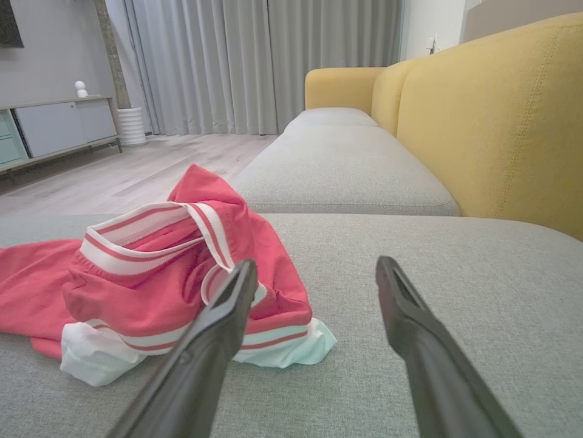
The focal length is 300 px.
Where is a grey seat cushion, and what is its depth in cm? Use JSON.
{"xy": [331, 169], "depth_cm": 74.6}
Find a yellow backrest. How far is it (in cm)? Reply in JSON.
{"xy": [545, 113], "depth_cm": 49.2}
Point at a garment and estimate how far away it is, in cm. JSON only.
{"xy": [105, 294], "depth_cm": 18.7}
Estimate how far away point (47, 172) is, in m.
2.27
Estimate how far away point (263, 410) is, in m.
0.19
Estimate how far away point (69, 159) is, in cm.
264.3
